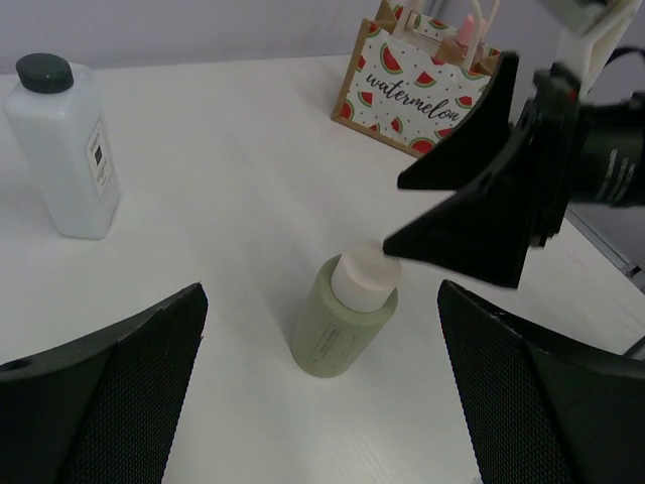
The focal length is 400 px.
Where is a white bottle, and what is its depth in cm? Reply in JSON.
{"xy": [52, 108], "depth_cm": 28.3}
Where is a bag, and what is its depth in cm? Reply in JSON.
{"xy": [404, 98], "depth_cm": 55.9}
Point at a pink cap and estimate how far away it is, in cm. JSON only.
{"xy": [465, 34], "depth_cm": 50.3}
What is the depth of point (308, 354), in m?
0.350
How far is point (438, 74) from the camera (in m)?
0.523
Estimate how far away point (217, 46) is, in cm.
65.1
